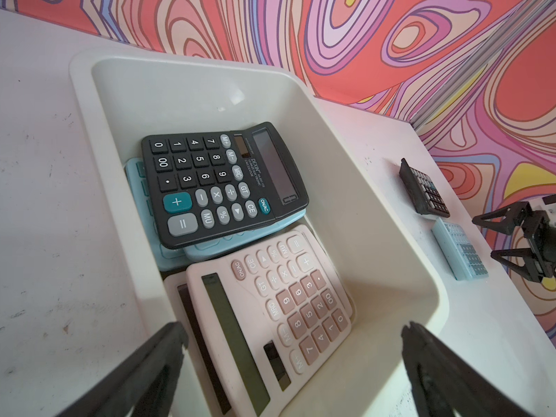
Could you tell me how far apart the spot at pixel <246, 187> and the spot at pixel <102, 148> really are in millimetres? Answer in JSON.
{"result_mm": 125}
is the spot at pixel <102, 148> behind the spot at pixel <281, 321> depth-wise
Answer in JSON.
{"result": false}
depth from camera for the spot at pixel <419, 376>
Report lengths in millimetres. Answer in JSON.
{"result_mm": 82}
